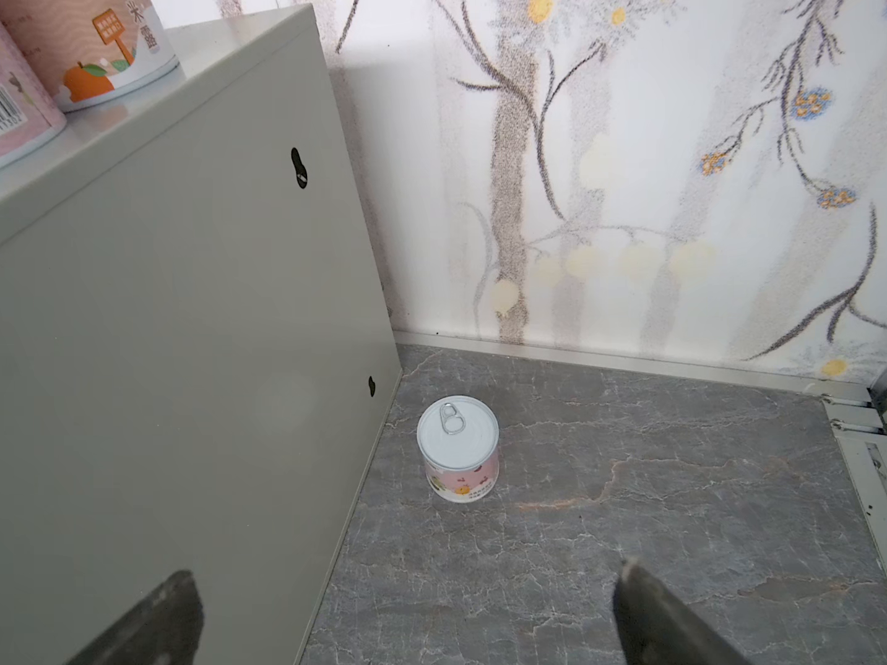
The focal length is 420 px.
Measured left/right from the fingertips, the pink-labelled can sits 0.051m to the right.
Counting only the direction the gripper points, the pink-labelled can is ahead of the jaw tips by 0.240m.
